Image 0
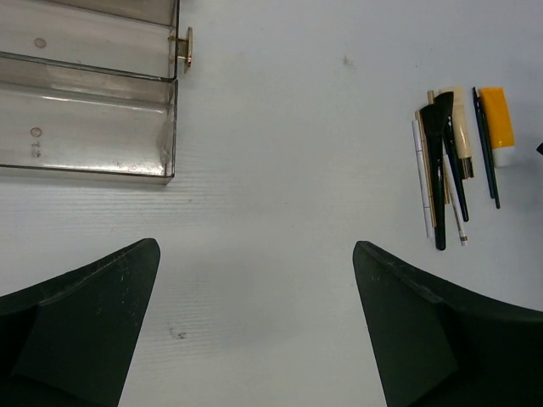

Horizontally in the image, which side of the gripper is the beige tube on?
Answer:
right
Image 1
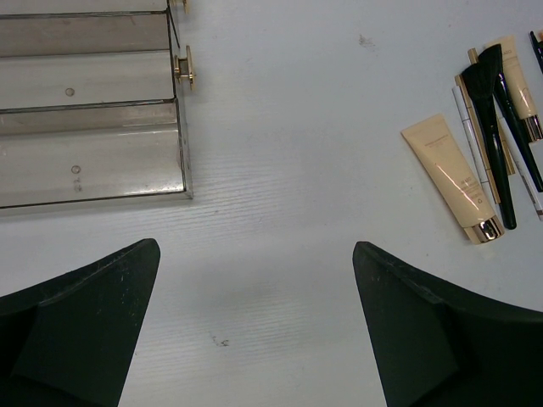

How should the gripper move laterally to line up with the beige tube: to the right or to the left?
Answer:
right
